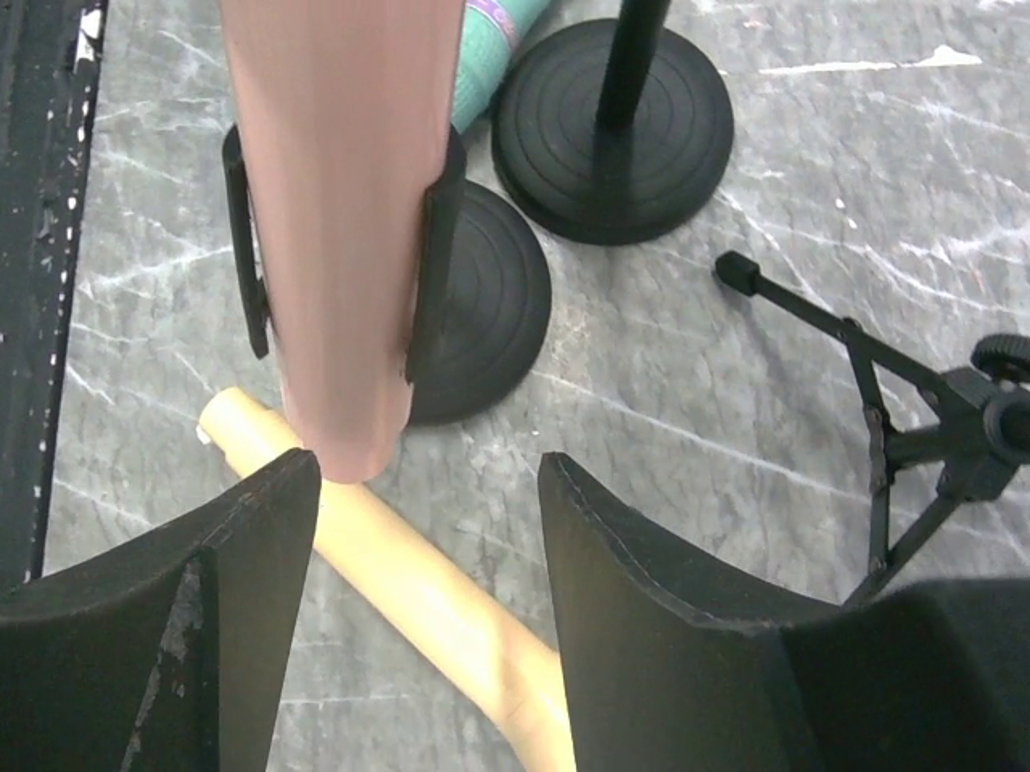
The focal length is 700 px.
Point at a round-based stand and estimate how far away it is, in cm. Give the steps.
Location: (494, 325)
Endpoints: (465, 417), (517, 213)
Apparent span = √((517 − 465)² + (417 − 213)²) = 211 px
Actual span ≈ 9.5 cm
Depth = focal length × actual span / apparent span = 700 × 9.5 / 211 = 31.5 cm
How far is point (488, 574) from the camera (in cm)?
29.5
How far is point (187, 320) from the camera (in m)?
0.329
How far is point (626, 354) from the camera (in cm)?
30.9
